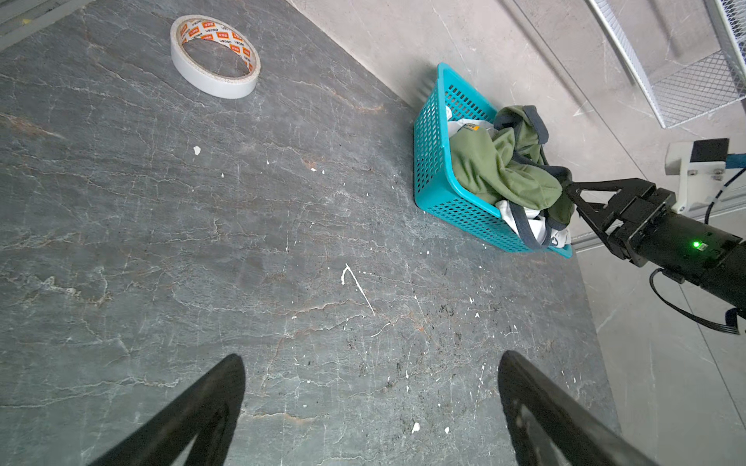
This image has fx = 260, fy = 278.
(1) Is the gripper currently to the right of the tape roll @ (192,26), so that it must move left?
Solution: Yes
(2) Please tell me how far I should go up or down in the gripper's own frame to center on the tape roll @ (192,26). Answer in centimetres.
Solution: The TCP, moving up or down in the end effector's frame to center on the tape roll @ (192,26), needs to go 14.5 cm up.
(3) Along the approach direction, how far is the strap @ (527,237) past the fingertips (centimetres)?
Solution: The strap @ (527,237): 27.1 cm.
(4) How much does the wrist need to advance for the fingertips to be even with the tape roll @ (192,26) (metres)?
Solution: Estimated 0.310 m.
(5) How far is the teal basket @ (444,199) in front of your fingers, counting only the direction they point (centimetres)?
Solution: 30.5 cm from the fingertips.
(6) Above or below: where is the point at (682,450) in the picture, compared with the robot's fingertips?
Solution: In the picture, the point at (682,450) is below the robot's fingertips.
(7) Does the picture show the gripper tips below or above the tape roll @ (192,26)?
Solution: The gripper tips appear below the tape roll @ (192,26) in the picture.
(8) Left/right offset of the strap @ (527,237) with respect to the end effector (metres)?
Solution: Just about 0.233 m to the right.
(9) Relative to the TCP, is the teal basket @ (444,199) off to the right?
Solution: Yes
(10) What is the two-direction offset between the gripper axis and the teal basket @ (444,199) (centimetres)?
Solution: It's 11.4 cm to the right and 5.8 cm down in the gripper's frame.
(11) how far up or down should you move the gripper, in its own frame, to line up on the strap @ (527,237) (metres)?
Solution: The gripper's vertical error to the strap @ (527,237), expressed in its own frame, is 0.100 m down.
